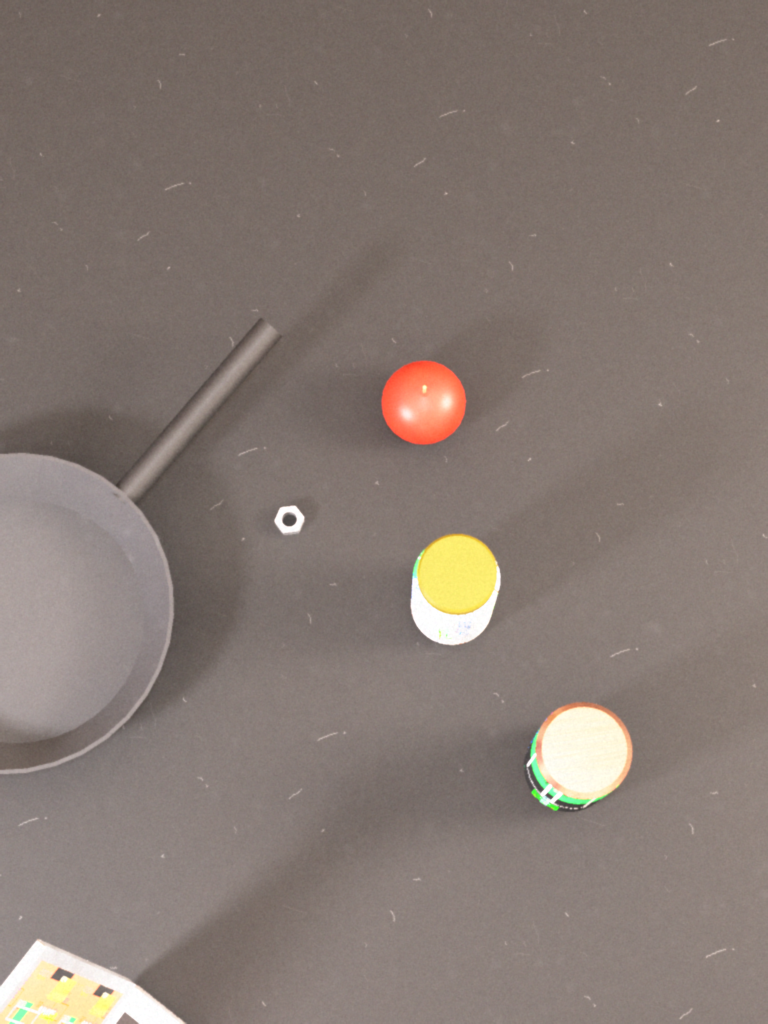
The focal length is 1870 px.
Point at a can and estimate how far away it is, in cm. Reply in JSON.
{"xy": [577, 757], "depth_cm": 127.4}
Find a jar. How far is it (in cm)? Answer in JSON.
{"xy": [454, 588], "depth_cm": 129.8}
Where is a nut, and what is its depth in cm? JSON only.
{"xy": [287, 512], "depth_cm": 143.3}
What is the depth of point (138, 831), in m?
1.383
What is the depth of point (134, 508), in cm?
139.5
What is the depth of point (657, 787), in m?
1.390
